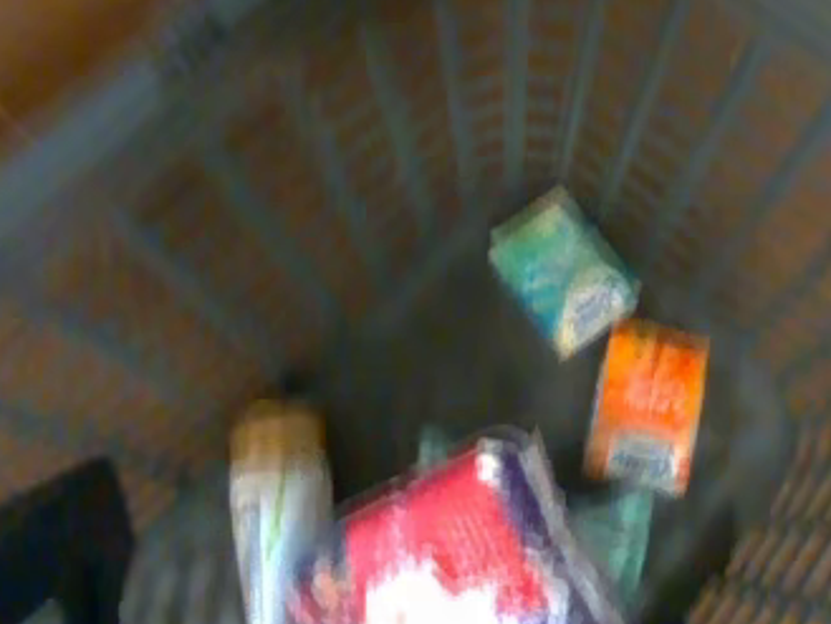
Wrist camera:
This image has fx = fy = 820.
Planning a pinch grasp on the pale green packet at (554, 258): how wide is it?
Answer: Just about 7.8 cm.
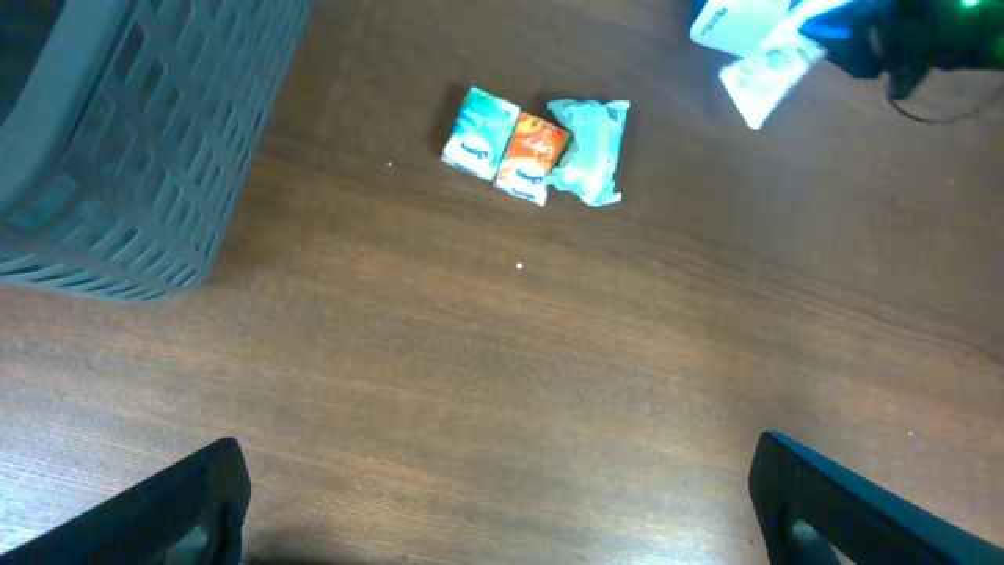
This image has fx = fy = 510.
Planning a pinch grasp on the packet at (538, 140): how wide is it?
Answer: Just about 4.3 cm.
